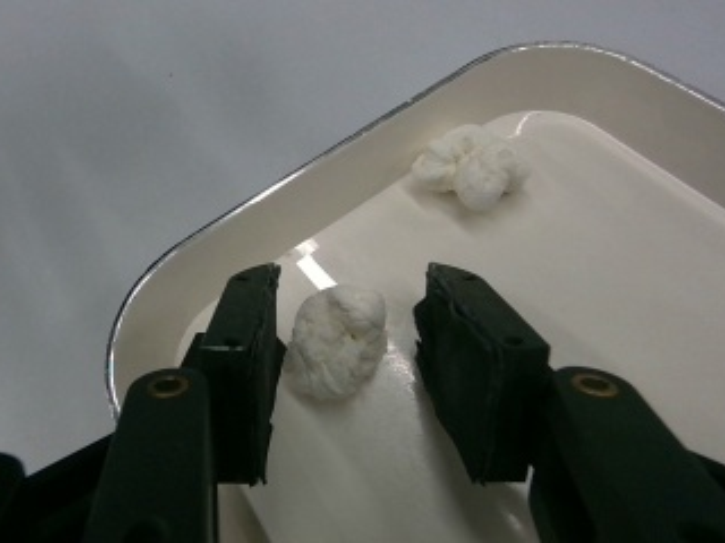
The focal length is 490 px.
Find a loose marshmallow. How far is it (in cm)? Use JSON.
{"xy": [336, 340], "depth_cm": 10.6}
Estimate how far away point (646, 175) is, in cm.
12.6
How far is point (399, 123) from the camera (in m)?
0.129
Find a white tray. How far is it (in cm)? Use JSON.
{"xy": [205, 243], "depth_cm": 11.8}
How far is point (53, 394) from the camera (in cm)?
12.4
